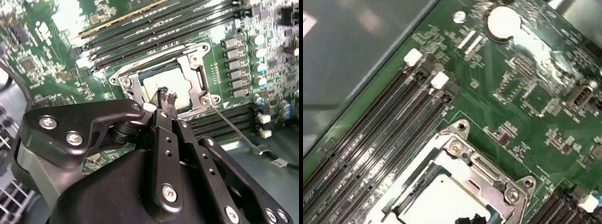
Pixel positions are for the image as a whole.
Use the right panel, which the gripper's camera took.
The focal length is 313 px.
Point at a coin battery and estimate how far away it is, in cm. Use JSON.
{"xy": [503, 22], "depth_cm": 19.4}
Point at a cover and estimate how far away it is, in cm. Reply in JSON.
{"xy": [483, 177], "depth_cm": 19.2}
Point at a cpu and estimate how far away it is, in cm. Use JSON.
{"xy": [433, 209], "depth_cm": 18.9}
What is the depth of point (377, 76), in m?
0.196
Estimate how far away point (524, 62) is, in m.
0.200
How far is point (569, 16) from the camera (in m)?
0.215
